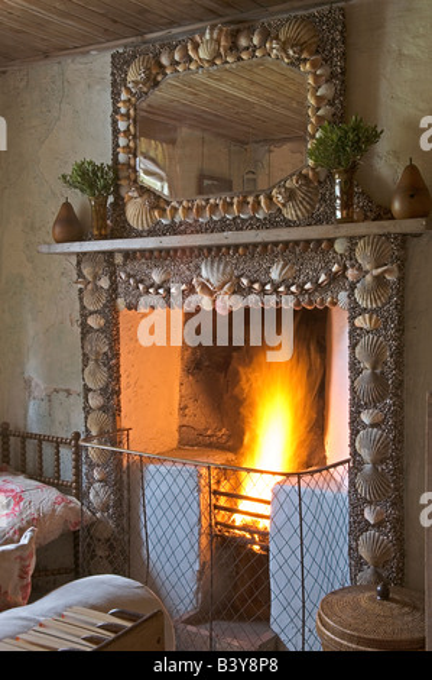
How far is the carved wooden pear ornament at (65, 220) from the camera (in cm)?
358.2
